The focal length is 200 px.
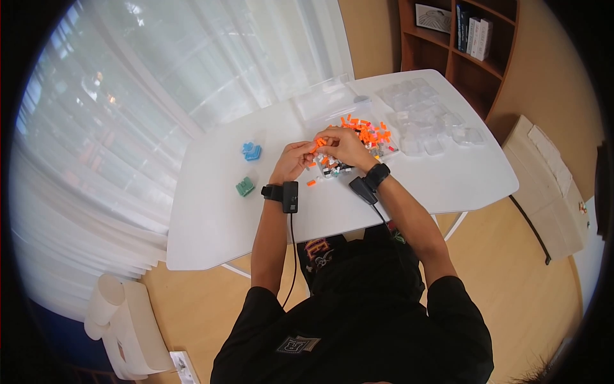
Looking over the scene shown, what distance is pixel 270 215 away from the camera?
43.5 cm

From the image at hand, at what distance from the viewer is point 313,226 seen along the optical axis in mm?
480

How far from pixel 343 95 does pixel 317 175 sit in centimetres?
37.8

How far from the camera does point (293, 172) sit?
470 mm

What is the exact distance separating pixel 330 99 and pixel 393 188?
1.487 feet

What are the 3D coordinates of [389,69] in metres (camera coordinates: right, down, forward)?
(0.622, -0.952, 1.235)

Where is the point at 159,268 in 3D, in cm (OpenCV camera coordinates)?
(-141.1, 73.1, 132.8)

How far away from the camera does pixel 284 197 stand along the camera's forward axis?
429 millimetres

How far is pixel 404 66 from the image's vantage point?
1.180 meters

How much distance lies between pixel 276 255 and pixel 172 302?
5.199ft

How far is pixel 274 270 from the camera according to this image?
1.344ft

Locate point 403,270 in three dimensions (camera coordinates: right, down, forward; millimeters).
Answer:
(244, 209, 442)

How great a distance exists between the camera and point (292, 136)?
61.9cm

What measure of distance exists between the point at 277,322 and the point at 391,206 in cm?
32.5

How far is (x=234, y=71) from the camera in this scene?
1.792 metres

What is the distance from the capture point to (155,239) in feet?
4.915

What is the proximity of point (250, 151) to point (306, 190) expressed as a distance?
239 mm

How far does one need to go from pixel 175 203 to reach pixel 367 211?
0.677m
